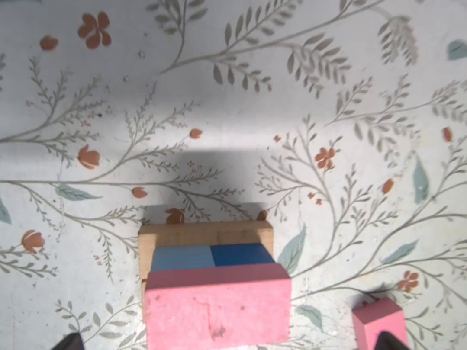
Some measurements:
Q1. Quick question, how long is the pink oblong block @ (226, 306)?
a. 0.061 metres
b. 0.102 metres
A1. a

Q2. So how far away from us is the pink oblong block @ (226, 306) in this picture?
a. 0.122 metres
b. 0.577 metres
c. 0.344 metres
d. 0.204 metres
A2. a

